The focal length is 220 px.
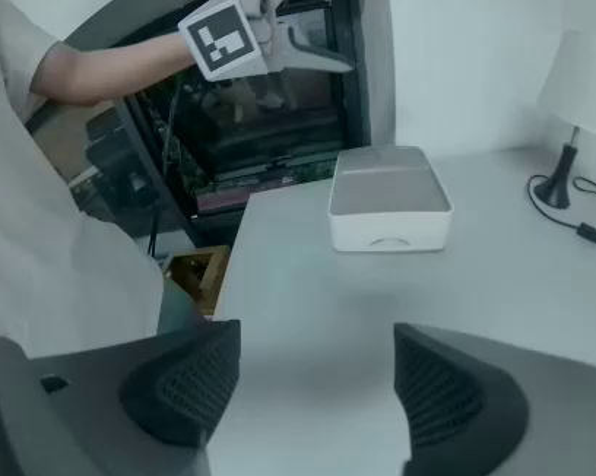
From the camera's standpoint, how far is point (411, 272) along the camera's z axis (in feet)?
1.08

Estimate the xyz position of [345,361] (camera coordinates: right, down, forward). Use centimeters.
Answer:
(5.9, 16.1, 26.4)

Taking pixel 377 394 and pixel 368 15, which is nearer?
pixel 377 394

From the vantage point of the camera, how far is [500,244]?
306 millimetres

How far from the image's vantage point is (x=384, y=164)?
417 millimetres

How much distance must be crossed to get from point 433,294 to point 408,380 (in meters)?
0.27

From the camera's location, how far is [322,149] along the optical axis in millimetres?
1080

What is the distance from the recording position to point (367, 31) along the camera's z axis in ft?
1.56

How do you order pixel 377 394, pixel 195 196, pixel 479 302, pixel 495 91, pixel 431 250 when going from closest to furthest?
pixel 377 394 < pixel 479 302 < pixel 431 250 < pixel 495 91 < pixel 195 196

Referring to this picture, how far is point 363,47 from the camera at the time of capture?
550 mm

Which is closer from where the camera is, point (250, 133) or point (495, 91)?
point (495, 91)

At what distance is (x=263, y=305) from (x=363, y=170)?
0.32m

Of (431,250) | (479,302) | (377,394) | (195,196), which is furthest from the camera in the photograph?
(195,196)

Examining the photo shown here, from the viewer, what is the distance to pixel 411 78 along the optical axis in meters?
0.40

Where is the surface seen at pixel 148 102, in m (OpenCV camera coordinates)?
(-0.674, -0.575, 0.771)

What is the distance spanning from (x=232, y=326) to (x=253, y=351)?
250 millimetres

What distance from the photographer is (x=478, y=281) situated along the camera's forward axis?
0.28m

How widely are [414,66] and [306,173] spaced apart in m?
0.79

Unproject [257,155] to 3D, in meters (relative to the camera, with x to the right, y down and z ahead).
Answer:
(-0.220, -0.438, 1.120)

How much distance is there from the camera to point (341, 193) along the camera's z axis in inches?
15.00

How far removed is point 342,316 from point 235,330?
0.814 ft

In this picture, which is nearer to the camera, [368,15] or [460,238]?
[460,238]

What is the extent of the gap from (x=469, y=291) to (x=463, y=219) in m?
0.17
